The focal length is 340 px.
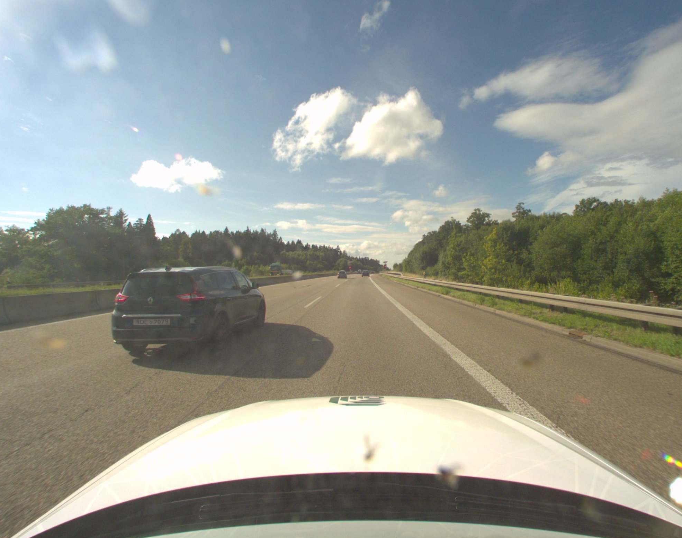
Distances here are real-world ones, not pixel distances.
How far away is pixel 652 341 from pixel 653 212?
4687 cm

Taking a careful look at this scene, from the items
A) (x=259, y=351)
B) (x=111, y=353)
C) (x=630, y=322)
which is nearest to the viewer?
(x=111, y=353)

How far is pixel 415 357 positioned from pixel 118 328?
438cm

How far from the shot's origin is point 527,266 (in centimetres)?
4804

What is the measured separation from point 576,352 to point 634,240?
43.0m

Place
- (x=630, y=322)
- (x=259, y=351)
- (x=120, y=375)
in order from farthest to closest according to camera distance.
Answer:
(x=630, y=322), (x=259, y=351), (x=120, y=375)

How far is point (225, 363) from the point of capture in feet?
18.3

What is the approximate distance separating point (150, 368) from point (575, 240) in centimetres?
5281

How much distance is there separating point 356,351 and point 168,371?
3078 millimetres

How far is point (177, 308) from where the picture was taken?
187 inches

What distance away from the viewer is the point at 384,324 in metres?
9.17

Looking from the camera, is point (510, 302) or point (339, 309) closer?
point (510, 302)

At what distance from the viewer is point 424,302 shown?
15.5 meters

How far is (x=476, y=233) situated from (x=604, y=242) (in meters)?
26.4

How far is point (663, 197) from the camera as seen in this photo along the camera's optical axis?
141 feet

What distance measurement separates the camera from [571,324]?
808 cm

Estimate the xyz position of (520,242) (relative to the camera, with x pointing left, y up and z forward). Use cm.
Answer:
(-3282, 479, 6026)

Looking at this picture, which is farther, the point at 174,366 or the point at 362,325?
the point at 362,325

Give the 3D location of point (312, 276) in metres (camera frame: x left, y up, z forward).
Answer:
(5.95, -1.51, 72.72)

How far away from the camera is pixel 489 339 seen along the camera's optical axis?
7.03 meters

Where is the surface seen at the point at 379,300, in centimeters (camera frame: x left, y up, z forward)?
(-187, -153, 1617)

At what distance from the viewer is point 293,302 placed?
16.3m

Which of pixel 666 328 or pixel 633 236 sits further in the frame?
pixel 633 236
